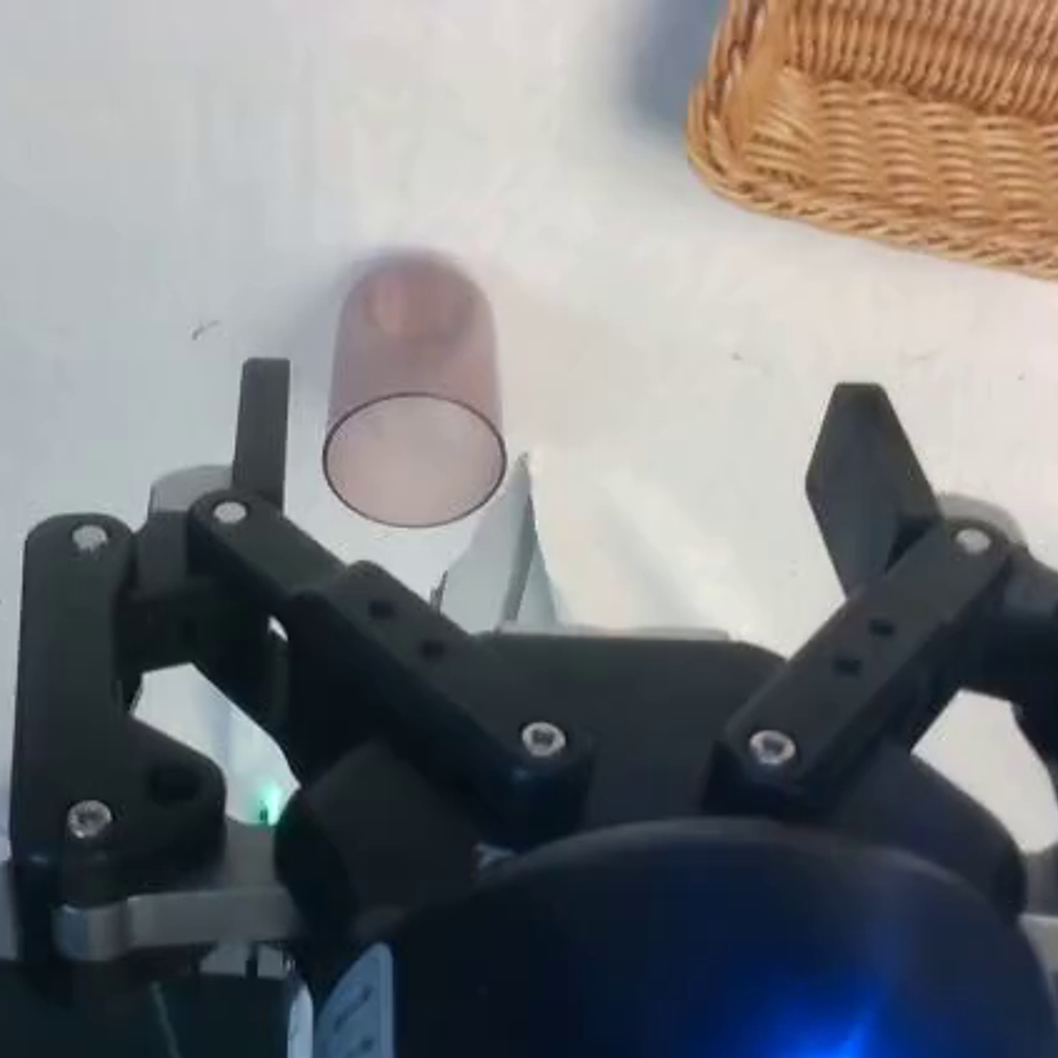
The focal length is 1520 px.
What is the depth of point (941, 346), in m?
0.638
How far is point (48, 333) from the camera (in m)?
0.651
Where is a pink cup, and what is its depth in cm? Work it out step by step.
Pixel: (416, 391)
Edges: (331, 390), (498, 390)
Span in pixels = 498 - 331 = 167 px
True span ≈ 6.3 cm
Depth = focal length · true span / span in pixels = 1520 · 6.3 / 167 = 57.3 cm
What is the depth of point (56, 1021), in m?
1.059
